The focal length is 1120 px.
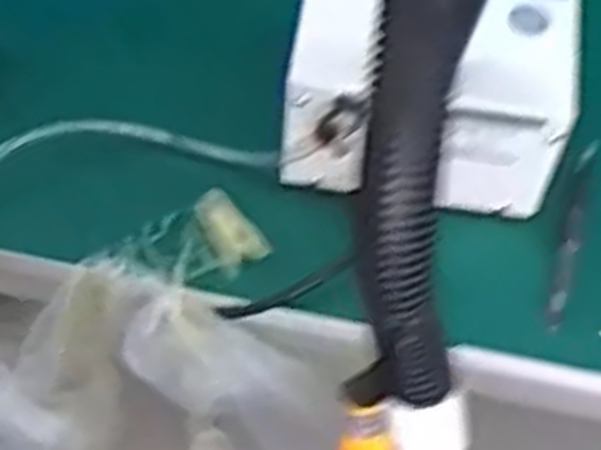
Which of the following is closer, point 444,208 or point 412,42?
point 412,42

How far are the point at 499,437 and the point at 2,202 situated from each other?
1.311 feet

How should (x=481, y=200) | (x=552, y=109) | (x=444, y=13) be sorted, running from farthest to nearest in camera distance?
(x=481, y=200)
(x=552, y=109)
(x=444, y=13)

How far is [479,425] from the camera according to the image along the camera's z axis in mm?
829

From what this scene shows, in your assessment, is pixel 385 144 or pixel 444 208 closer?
pixel 385 144

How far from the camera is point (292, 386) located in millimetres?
717

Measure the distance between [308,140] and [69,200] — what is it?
15.7 centimetres

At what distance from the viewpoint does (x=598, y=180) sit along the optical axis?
0.70 metres

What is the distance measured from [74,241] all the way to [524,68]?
29.7 centimetres

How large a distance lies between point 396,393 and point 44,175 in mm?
371

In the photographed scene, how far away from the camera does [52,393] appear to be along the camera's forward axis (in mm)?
698

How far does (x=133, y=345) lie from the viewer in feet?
2.22

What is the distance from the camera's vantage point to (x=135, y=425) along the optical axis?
2.500 feet

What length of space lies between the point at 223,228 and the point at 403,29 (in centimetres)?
34.8

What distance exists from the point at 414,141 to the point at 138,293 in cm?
35.1

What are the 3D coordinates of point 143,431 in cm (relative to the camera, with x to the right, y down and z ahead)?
(-10.9, 14.3, 76.9)

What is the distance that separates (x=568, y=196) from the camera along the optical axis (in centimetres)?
69.9

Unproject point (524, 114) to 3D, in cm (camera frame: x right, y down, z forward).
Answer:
(12.4, -6.1, 62.7)

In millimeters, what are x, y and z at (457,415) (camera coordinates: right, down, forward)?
(58, 71, 419)

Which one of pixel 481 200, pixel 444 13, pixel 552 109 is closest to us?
pixel 444 13

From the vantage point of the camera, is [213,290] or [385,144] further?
[213,290]

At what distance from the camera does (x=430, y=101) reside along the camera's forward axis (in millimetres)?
353

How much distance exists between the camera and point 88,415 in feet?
2.39
